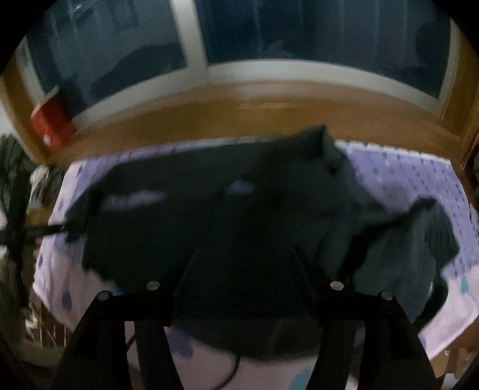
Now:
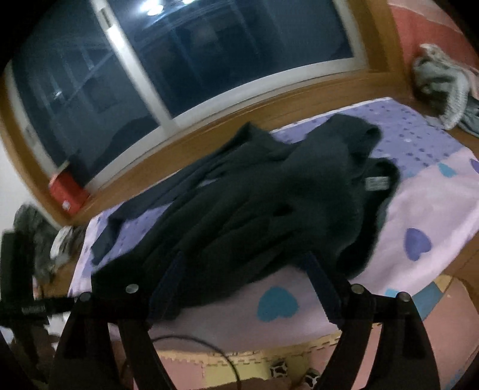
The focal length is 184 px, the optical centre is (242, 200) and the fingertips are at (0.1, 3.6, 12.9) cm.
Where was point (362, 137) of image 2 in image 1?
[445, 253]
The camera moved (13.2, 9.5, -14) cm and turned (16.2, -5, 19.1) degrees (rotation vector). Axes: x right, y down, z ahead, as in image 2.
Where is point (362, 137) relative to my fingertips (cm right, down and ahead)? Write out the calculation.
In image 1: (445, 253)
Lens distortion: too large to triangulate
Estimated depth ≈ 20.5 cm
Right of the camera ≈ 16.9 cm
Down from the camera ≈ -8.8 cm
Offset = (right, down, depth) − fingertips = (16.9, -8.8, 20.5) − (0.1, 3.6, 12.9) = (16.8, -12.4, 7.6) cm
Would the fingertips close on that exact spot? no
